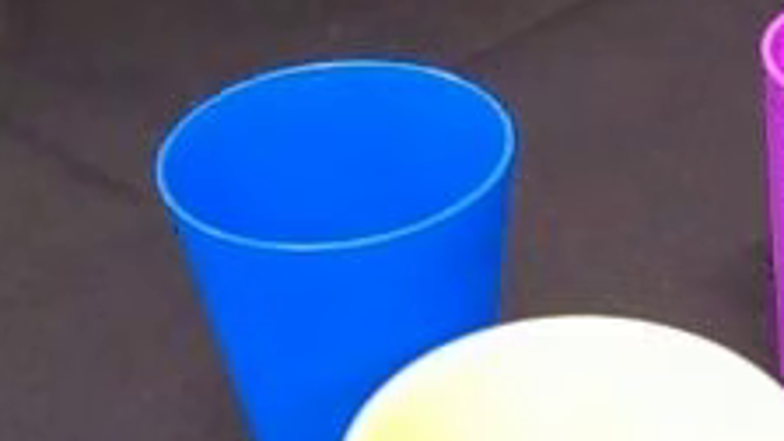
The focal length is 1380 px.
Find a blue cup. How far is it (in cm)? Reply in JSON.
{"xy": [334, 190], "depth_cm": 28.4}
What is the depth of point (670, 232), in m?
0.364
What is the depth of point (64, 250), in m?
0.366
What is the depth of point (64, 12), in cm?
48.8
